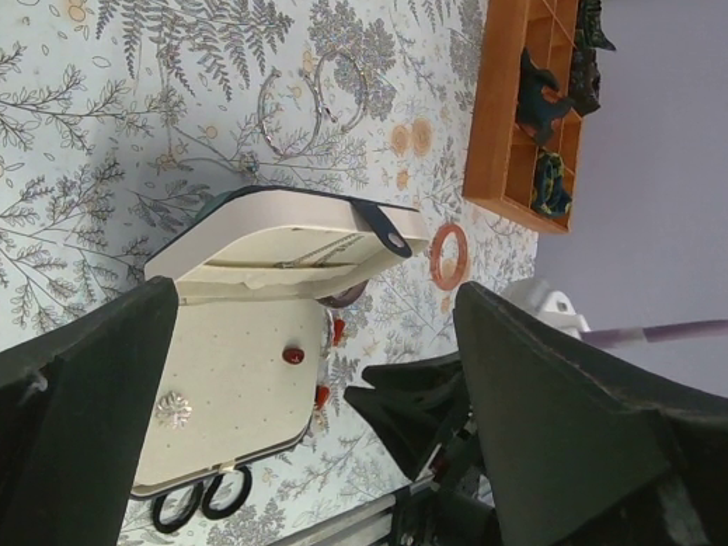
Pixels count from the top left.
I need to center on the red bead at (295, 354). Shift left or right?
Pretty sure it's left.
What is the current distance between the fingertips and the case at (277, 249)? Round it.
Distance is 17 cm.
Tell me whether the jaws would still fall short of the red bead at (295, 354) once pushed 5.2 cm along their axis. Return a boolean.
true
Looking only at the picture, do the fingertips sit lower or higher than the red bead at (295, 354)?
In the picture, the fingertips appear higher than the red bead at (295, 354).
